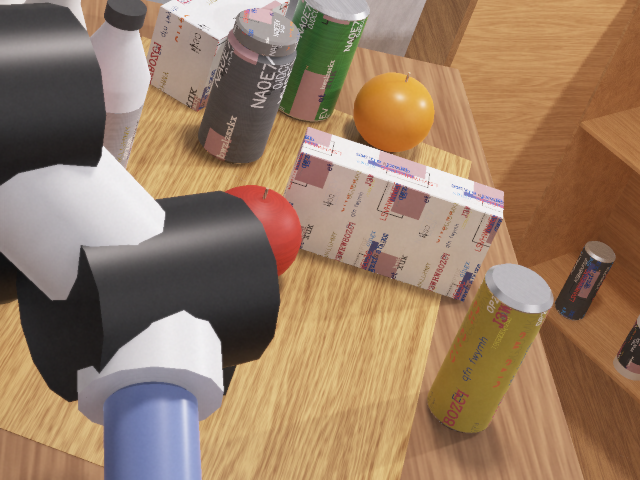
> From this vantage point, how far off is the box near 195,45?
approximately 132 cm
> From this vantage point, how far off is pixel 131,439?
approximately 78 cm
> From this vantage point, how far off is the can near 489,347?
approximately 106 cm
> From this vantage point, how far off is pixel 294,98?
approximately 138 cm
